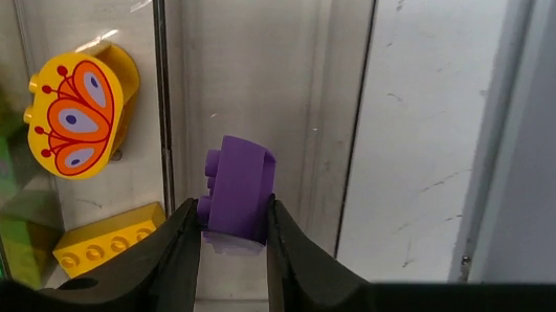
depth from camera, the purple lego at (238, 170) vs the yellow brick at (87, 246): closer
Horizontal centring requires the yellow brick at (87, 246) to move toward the right.
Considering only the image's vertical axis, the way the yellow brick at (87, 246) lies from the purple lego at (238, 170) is down.
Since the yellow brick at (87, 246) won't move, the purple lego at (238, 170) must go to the left in the image to meet it.
